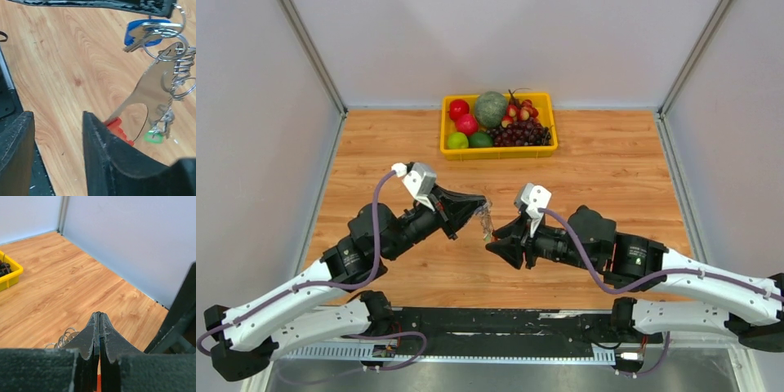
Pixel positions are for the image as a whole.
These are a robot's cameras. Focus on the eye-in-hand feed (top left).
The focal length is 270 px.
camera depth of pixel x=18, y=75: 52 cm
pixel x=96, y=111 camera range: 48 cm
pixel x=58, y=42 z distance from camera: 55 cm
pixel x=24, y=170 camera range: 12 cm
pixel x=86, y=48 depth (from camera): 54 cm
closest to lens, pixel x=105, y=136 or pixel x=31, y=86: pixel x=105, y=136
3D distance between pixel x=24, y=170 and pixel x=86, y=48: 45 cm
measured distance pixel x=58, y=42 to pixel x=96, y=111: 18 cm
